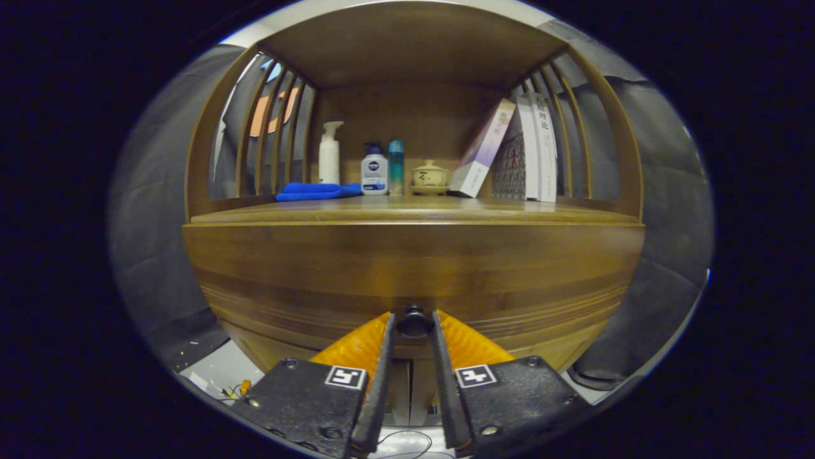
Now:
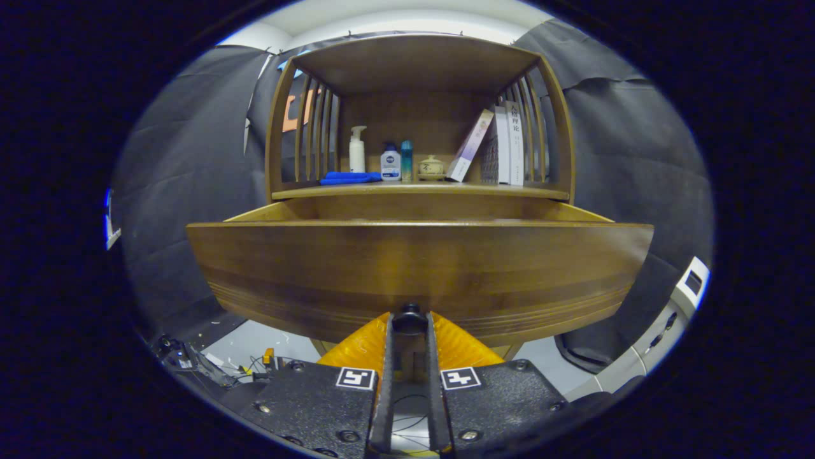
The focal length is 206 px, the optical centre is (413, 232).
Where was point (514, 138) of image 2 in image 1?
[544, 137]
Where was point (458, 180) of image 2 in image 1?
[471, 194]
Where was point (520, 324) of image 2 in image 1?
moved
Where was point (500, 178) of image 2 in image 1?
[528, 192]
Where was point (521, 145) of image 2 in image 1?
[552, 147]
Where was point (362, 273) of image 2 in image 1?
moved
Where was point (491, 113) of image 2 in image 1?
[513, 104]
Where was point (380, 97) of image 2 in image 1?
[364, 89]
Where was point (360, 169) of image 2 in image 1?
[333, 179]
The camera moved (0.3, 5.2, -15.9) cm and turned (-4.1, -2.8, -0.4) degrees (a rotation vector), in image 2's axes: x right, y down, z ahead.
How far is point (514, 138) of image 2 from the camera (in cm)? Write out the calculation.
Match in image 1: (544, 137)
Lens distortion: too large to triangulate
Depth by eye ~ 41.3 cm
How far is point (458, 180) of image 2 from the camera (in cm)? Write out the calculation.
Match in image 1: (471, 194)
Lens distortion: too large to triangulate
Depth by eye ~ 47.0 cm
